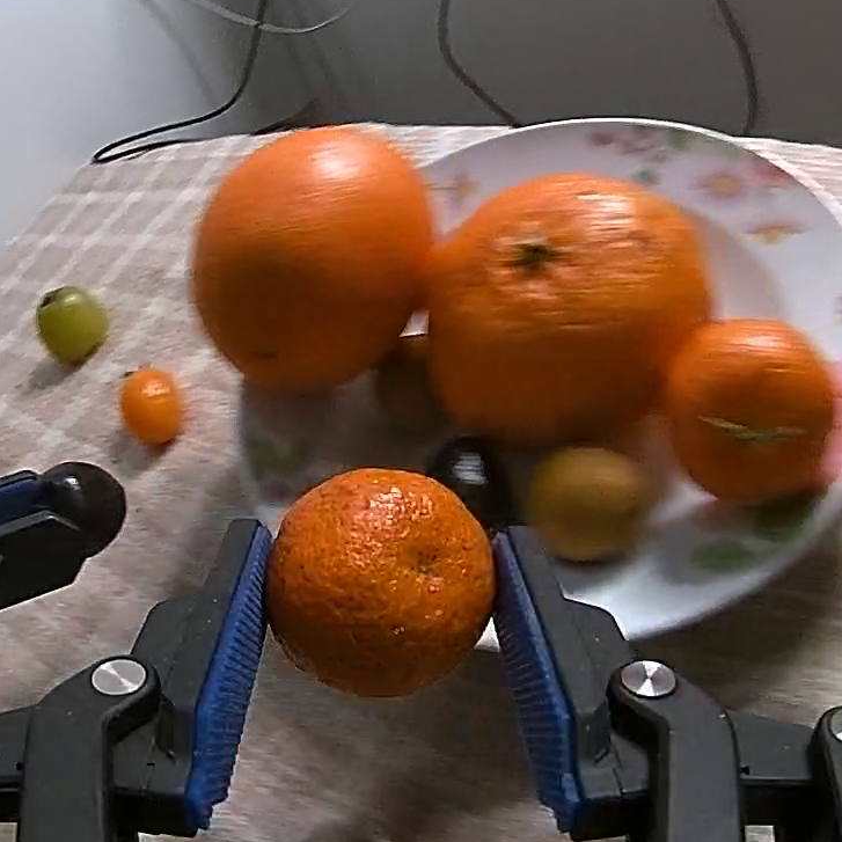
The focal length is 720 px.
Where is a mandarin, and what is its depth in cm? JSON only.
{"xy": [379, 569], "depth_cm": 10.5}
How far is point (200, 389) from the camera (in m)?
0.267
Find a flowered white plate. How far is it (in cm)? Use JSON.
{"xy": [784, 249], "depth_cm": 17.7}
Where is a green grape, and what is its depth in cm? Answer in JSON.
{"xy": [70, 323], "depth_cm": 30.2}
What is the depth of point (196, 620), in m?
0.092
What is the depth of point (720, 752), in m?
0.064
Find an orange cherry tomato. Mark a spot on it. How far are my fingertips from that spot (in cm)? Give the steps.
Where the fingertips would meet: pixel (379, 559), depth ≈ 12.9 cm
Orange cherry tomato: pixel (147, 401), depth ≈ 24.8 cm
Ahead = object depth − fingertip depth = 24.8 − 12.9 = 11.9 cm
Right of the fingertips ≈ -8.3 cm
Down from the fingertips ≈ -2.2 cm
Straight-line distance = √(ahead² + right² + down²) = √(11.9² + (-8.3)² + (-2.2)²) = 14.7 cm
